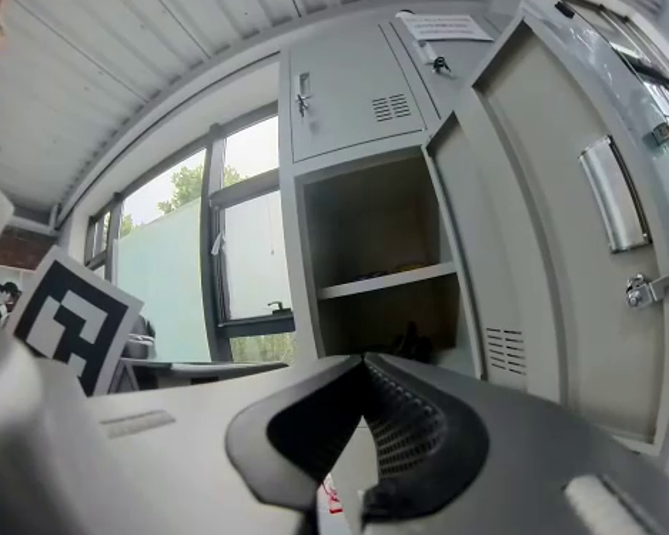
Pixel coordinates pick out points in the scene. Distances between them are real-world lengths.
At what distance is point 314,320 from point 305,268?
87 mm

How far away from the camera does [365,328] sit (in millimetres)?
716

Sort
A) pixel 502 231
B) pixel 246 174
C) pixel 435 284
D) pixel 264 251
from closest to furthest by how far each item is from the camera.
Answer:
pixel 502 231, pixel 435 284, pixel 264 251, pixel 246 174

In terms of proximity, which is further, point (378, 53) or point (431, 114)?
point (378, 53)

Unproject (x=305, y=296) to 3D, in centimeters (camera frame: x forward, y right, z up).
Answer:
(35.5, -4.7, -4.7)

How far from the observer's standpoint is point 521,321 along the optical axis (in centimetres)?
18.4

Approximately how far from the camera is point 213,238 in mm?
1333

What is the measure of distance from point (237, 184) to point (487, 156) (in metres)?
1.460

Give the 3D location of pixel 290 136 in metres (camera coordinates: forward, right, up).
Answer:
(0.392, -0.096, 0.264)

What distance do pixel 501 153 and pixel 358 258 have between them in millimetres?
580

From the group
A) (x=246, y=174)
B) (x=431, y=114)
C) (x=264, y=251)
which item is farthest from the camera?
(x=246, y=174)

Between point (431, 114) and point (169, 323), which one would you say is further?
point (169, 323)

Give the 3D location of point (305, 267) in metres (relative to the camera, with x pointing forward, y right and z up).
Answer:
(0.365, -0.048, 0.000)

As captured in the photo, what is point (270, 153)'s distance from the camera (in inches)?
53.21

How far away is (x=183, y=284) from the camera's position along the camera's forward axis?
1.396 meters

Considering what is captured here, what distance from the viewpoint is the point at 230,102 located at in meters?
1.281

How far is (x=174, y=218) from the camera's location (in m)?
1.501

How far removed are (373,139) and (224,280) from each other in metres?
1.279

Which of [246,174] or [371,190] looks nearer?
[371,190]

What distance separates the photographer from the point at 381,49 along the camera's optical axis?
1.148ft

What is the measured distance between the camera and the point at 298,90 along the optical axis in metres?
0.399

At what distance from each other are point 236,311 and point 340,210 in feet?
3.347

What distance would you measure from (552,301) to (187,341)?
179.9 cm
